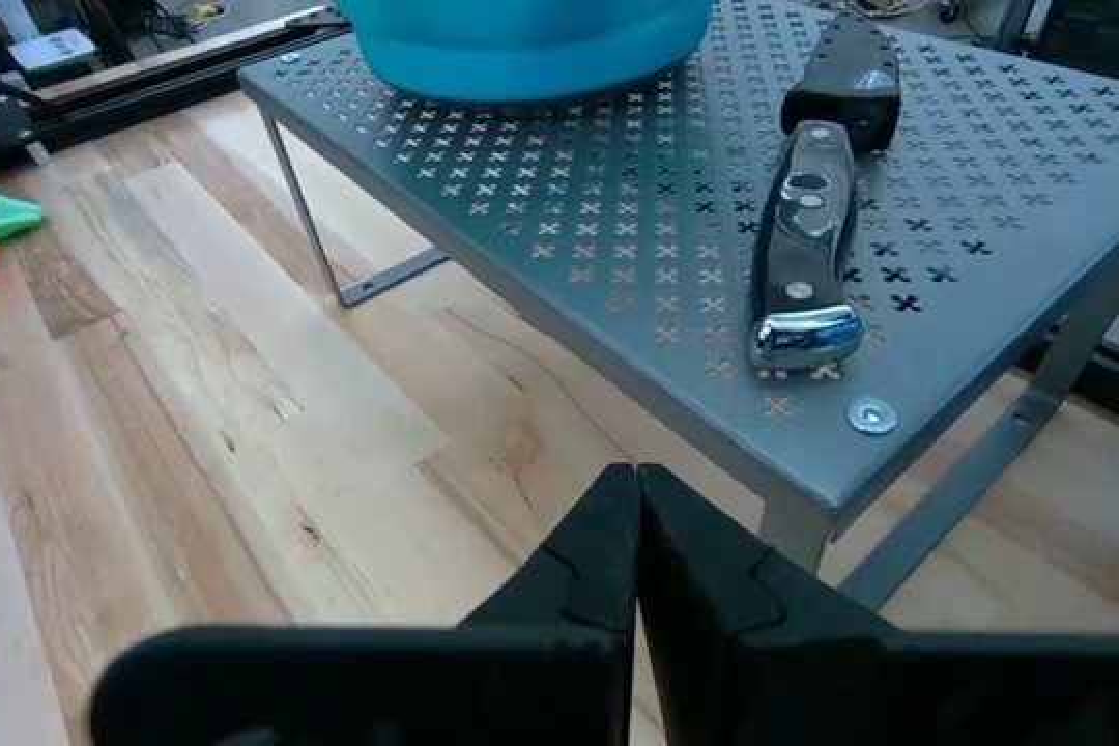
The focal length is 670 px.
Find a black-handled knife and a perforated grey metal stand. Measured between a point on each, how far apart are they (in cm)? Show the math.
Black-handled knife: pixel (809, 324), depth ~ 14.0 cm
Perforated grey metal stand: pixel (587, 199), depth ~ 20.4 cm
Gap across the image ~ 6.2 cm
Depth gap = 20.4 - 14.0 = 6.4 cm
Distance = sqrt(gap across the image**2 + depth gap**2) = sqrt(6.2**2 + 6.4**2) = 8.9 cm
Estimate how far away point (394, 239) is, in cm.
44.6
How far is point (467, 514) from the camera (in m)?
0.289
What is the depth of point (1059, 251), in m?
0.166
